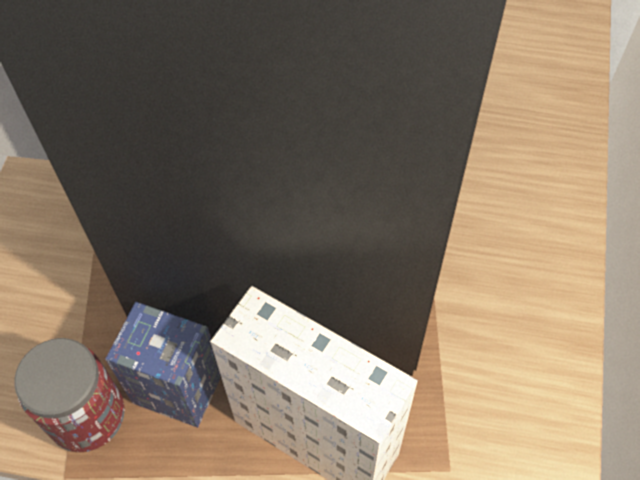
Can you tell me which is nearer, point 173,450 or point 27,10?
point 27,10

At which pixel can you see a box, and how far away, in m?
[312,390], 0.667 m

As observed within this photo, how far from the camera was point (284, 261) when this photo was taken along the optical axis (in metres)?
0.71

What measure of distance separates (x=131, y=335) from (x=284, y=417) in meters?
0.16

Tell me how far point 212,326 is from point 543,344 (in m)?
0.35

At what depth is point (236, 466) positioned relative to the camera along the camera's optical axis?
85.0cm

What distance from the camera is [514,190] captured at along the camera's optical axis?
1.01m

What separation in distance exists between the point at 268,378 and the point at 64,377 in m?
0.21

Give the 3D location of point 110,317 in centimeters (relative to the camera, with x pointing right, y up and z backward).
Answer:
(-23.0, -8.5, -93.2)

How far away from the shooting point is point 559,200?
1.00 m

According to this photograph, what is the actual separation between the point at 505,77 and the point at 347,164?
1.930 feet

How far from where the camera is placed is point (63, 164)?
0.62m

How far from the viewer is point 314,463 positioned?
81.9cm

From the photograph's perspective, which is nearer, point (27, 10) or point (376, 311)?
point (27, 10)

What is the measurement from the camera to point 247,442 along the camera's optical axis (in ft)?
2.83

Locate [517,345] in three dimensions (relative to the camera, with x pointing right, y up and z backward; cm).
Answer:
(21.2, -11.3, -91.3)

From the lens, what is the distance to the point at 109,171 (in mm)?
623

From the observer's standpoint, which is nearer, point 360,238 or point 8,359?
point 360,238
